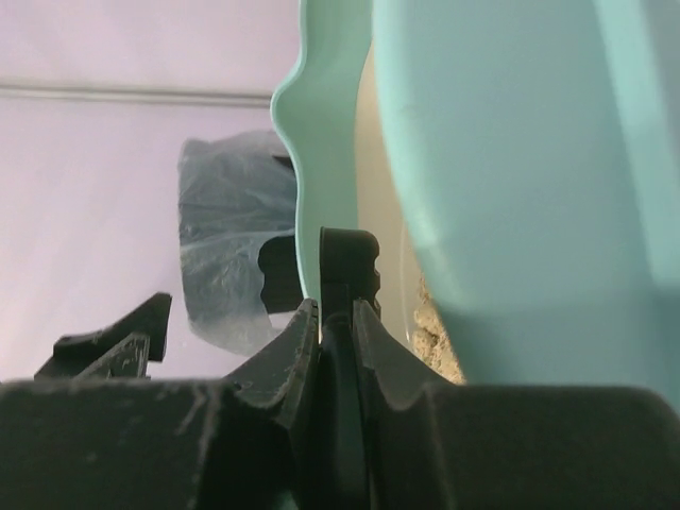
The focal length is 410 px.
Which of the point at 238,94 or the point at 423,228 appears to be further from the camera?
the point at 238,94

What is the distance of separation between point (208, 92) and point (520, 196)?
0.921 meters

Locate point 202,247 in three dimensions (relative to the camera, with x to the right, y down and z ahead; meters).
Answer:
(-0.141, -0.011, 0.417)

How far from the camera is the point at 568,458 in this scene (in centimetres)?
3.0

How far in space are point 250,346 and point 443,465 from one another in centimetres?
47.5

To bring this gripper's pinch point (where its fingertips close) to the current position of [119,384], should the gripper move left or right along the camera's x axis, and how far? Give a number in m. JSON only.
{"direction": "left", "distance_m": 0.017}

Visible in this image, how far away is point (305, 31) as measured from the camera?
0.328 metres

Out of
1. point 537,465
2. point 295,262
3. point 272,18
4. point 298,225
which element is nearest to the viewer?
point 537,465

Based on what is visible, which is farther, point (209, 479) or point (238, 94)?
point (238, 94)

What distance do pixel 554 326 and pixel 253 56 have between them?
80.4 cm

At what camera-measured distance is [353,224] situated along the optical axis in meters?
0.425

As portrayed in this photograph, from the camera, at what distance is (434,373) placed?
0.269ft

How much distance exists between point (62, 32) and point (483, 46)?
81.0cm

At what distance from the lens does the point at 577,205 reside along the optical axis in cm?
11.9

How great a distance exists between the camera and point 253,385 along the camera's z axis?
7.4 cm

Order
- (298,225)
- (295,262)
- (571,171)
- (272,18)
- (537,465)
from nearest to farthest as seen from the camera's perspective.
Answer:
(537,465) < (571,171) < (298,225) < (295,262) < (272,18)

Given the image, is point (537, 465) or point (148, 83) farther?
point (148, 83)

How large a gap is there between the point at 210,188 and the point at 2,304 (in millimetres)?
676

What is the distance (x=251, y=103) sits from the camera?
3.042 feet

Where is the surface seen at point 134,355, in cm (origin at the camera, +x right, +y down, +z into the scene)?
(-16.0, 7.5, 31.6)

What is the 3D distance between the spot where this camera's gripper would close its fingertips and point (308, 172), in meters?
0.271

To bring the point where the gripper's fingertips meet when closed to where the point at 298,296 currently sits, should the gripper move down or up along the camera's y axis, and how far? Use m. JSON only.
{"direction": "down", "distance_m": 0.029}

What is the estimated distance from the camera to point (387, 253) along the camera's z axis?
43.1cm

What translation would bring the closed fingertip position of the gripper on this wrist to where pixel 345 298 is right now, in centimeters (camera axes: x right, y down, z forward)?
(0.3, -0.1, 1.9)

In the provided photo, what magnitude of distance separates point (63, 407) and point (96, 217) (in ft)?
3.147

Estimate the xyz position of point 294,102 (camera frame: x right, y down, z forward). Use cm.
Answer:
(-4.4, -14.6, 38.7)

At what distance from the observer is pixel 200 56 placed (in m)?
0.769
